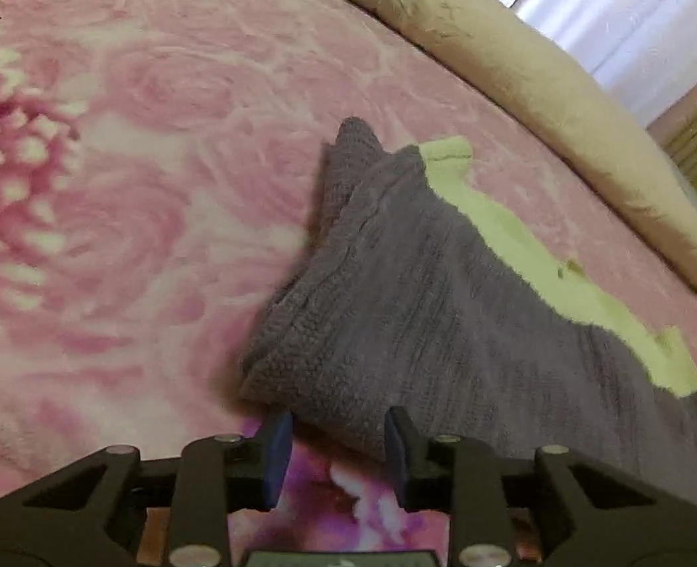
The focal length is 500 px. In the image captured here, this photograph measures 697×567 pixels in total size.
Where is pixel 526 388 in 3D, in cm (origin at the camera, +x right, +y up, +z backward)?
(9.5, -5.5, -24.8)

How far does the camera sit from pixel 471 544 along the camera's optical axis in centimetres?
6.3

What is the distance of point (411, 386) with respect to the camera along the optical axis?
0.672 feet

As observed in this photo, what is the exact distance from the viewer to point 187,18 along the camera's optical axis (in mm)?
362

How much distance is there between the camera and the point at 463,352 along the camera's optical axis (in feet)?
0.773

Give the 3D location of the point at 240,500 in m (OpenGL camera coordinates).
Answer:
(-0.022, -0.044, -0.092)

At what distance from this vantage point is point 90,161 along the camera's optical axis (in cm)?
21.6

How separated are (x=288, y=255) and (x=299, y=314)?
76 millimetres

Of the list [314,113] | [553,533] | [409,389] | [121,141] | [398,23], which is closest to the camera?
[553,533]

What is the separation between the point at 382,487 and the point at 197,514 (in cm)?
14.7

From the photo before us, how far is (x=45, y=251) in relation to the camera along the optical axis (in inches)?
6.91

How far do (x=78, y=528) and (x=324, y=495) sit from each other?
0.449ft

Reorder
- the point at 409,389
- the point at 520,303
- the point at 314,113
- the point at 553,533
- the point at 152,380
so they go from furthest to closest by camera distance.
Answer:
the point at 314,113 → the point at 520,303 → the point at 409,389 → the point at 152,380 → the point at 553,533

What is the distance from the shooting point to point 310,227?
0.926 ft

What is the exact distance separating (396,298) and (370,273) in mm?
17

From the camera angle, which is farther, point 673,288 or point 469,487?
point 673,288

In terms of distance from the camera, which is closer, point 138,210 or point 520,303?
point 138,210

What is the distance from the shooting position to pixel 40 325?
15.8 cm

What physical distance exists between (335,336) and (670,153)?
7.576ft

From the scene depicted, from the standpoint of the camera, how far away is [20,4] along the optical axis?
0.252m

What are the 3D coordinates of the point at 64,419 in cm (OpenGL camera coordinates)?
(-9.6, -4.5, -14.4)

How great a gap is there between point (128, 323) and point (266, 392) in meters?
0.062

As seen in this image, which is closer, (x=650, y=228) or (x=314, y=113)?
(x=314, y=113)
